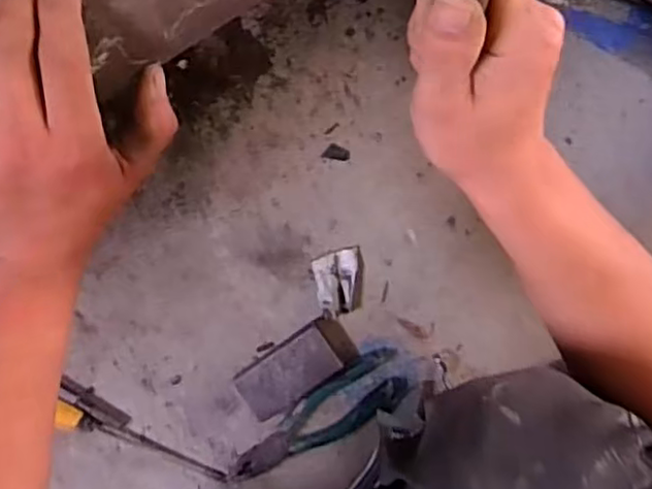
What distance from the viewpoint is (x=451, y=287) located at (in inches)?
28.30

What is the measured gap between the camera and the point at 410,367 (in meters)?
0.710

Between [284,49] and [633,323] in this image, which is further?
[284,49]

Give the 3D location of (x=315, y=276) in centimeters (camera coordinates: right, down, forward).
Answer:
(-1.1, 3.4, 71.3)

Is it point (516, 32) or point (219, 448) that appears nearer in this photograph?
point (516, 32)

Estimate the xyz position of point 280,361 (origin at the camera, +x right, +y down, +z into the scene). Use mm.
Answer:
(-47, 119, 697)

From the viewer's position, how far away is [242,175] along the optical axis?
71.6cm

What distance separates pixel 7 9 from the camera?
28.9 centimetres

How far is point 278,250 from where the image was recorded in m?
0.717

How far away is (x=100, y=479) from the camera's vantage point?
0.742 metres

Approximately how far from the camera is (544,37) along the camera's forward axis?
0.948ft

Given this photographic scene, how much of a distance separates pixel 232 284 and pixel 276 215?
3.40 inches

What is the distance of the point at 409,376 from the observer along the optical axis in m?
0.709

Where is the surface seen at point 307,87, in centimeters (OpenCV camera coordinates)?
(-1.9, -16.3, 70.7)

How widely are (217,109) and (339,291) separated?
0.747 ft

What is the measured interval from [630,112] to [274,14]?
14.62 inches

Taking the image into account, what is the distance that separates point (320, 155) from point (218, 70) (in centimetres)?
14.1

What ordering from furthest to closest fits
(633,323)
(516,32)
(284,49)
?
1. (284,49)
2. (633,323)
3. (516,32)

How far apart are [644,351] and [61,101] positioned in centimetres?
32.4

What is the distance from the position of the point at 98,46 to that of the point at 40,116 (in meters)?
0.043

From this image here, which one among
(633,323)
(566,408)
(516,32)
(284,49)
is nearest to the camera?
(516,32)

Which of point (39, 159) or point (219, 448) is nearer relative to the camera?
point (39, 159)

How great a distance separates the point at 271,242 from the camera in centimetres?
71.7
